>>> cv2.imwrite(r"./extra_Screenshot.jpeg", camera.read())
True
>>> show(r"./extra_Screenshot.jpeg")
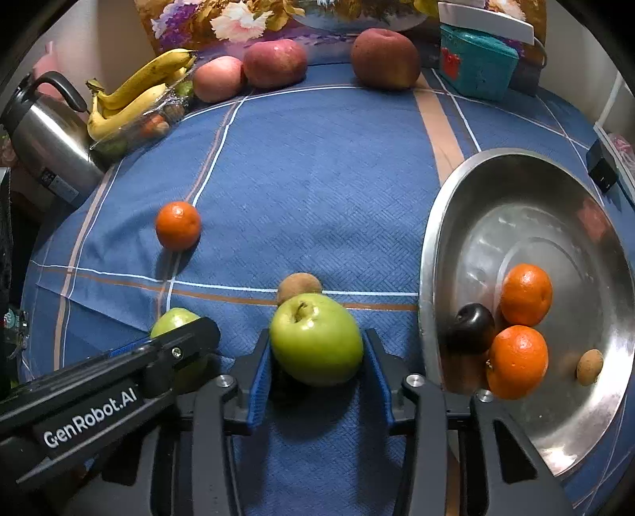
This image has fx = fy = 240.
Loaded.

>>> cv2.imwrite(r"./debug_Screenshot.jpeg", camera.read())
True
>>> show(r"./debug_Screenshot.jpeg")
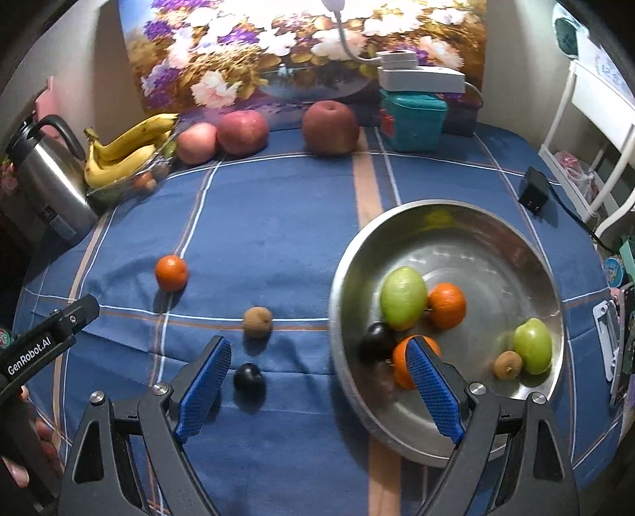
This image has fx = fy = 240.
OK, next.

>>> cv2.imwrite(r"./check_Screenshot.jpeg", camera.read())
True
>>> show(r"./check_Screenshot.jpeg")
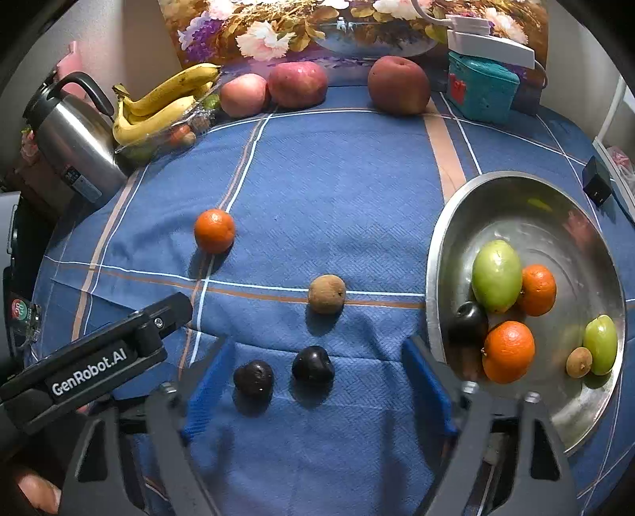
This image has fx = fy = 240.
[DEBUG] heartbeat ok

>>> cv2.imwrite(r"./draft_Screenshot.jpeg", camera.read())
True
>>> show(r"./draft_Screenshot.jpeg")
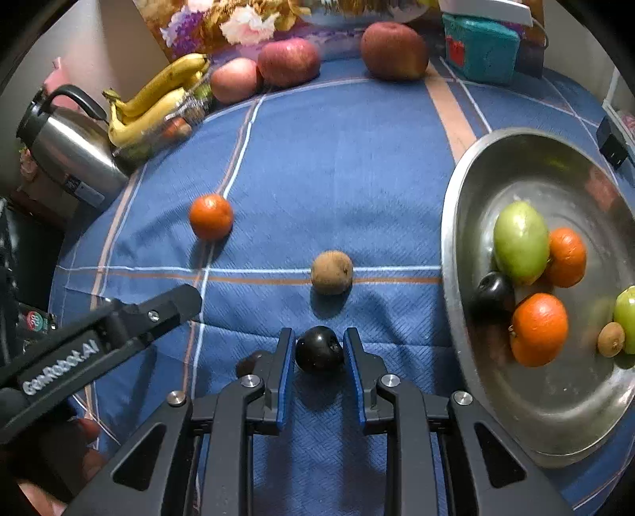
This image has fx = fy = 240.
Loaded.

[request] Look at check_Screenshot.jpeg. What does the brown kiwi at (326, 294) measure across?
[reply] It's about 0.024 metres across.
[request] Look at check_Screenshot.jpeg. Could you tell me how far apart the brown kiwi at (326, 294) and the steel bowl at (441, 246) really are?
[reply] About 0.077 metres, straight-line.
